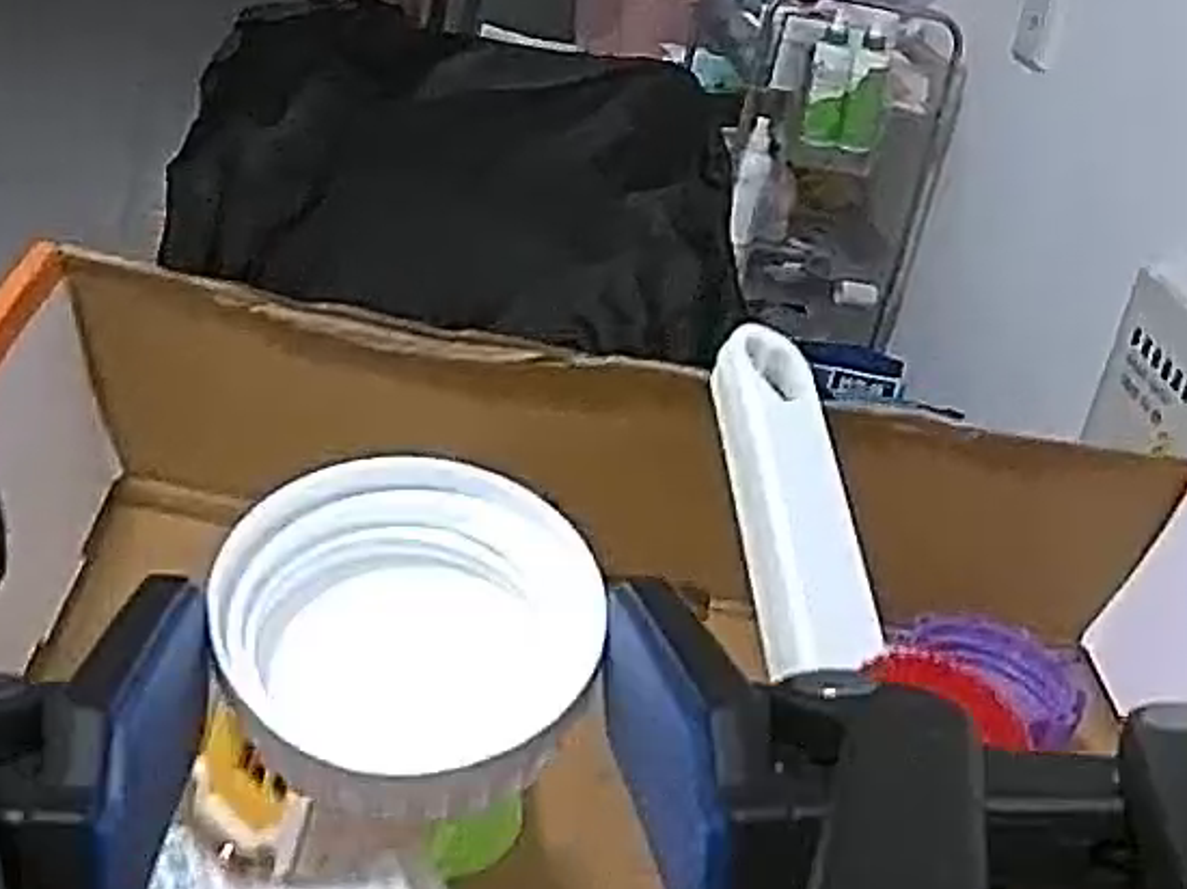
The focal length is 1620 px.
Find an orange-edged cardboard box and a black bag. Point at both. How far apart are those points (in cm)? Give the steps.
Orange-edged cardboard box: pixel (78, 454), depth: about 40.1 cm
Black bag: pixel (378, 160), depth: about 140.2 cm
Gap across the image: about 12.4 cm
Depth gap = 140.2 - 40.1 = 100.1 cm
Straight-line distance = sqrt(gap across the image^2 + depth gap^2) = sqrt(12.4^2 + 100.1^2) = 100.9 cm
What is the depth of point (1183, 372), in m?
1.26
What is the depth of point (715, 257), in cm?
141.6
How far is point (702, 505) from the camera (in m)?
0.42
